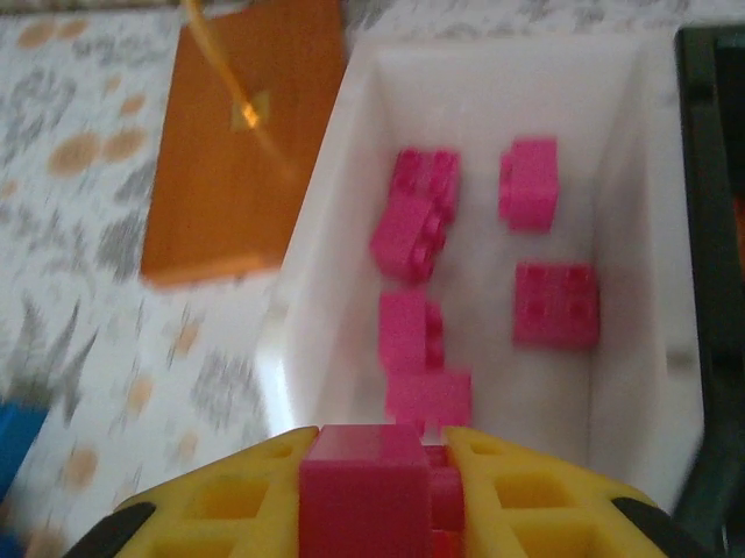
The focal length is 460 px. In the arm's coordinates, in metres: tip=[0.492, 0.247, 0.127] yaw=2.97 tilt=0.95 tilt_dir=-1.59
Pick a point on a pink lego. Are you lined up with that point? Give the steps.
Pink lego: at (355, 494)
Going straight down, the gripper lands at: (381, 451)
Offset right in the image ≈ 0.003 m
Offset up in the image ≈ -0.010 m
Image right, in the arm's axes = (cos(yaw), sin(yaw)) = (cos(2.97), sin(2.97)) = (-0.985, 0.171)
Image up, in the arm's axes = (-sin(yaw), cos(yaw)) = (-0.171, -0.985)
Move = offset right × image right + offset up × image up = 0.003 × (-0.985, 0.171) + (-0.010) × (-0.171, -0.985) = (-0.001, 0.010) m
New position = tip + move = (0.492, 0.247) + (-0.001, 0.010) = (0.491, 0.257) m
Distance to move = √((-0.001)² + 0.010²) = 0.010 m
Lined up (within 0.02 m)? 0.010 < 0.02, so yes
